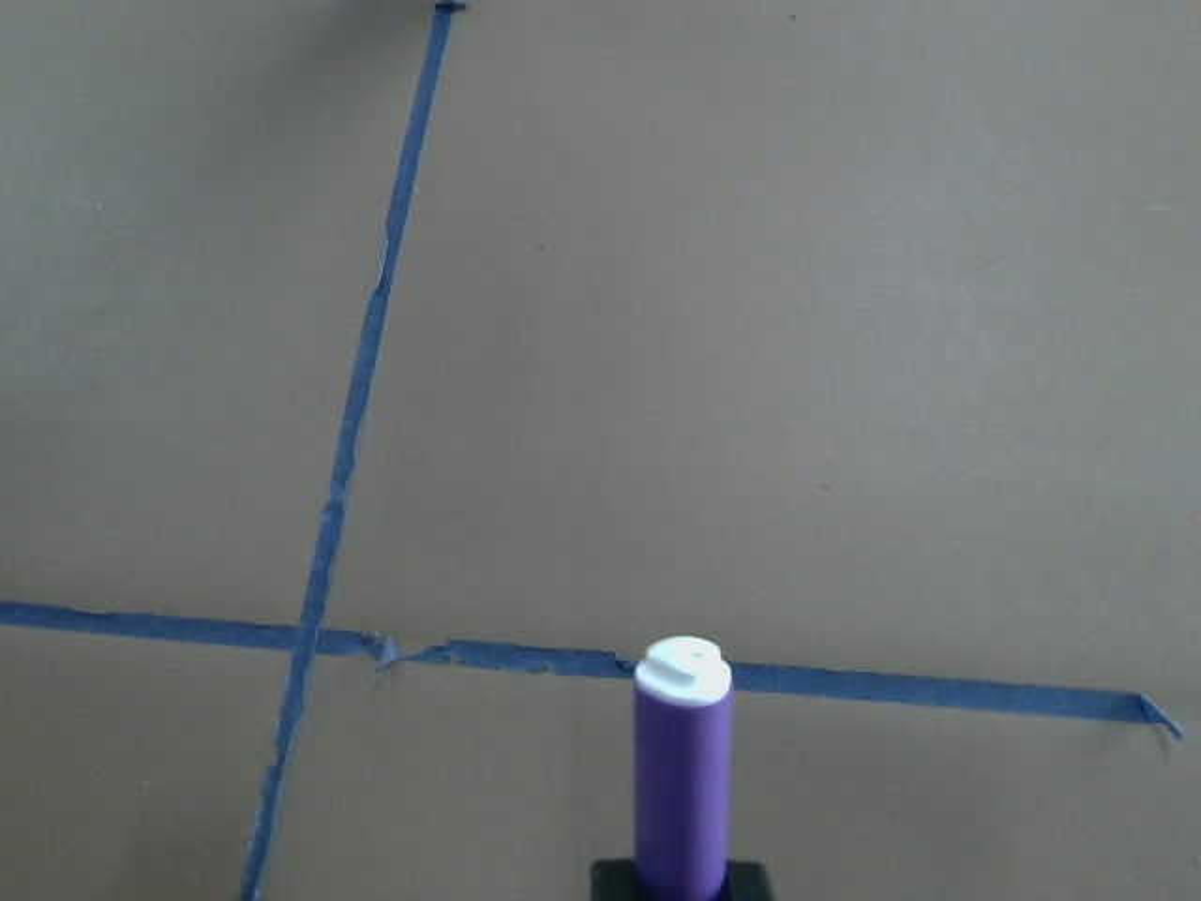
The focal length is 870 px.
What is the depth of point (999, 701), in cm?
30.2
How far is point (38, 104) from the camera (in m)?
0.499
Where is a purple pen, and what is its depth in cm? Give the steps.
Pixel: (682, 676)
Opposite edges: (637, 768), (729, 768)
Apparent size = 729 - 637 = 92 px
Physical size ~ 1.4 cm
Depth = focal length * physical size / apparent size = 870 * 1.4 / 92 = 13.2 cm
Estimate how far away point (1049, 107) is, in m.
0.392
